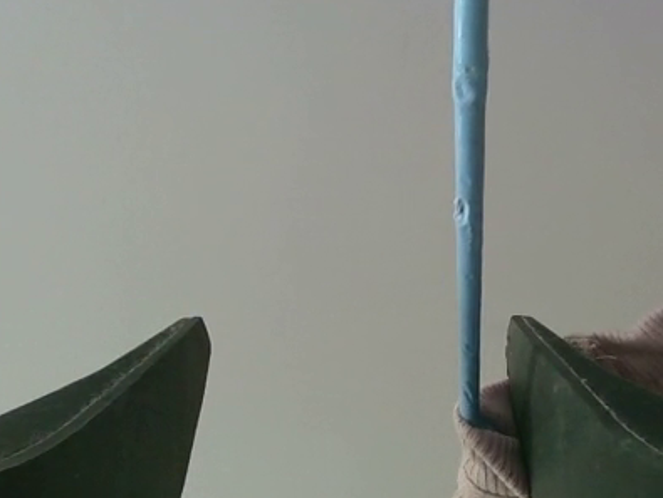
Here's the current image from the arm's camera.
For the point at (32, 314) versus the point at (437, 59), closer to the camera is the point at (437, 59).
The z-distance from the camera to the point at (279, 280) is 402 millimetres.
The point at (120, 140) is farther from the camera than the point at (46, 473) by 276 millimetres.
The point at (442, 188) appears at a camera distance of 351 millimetres.
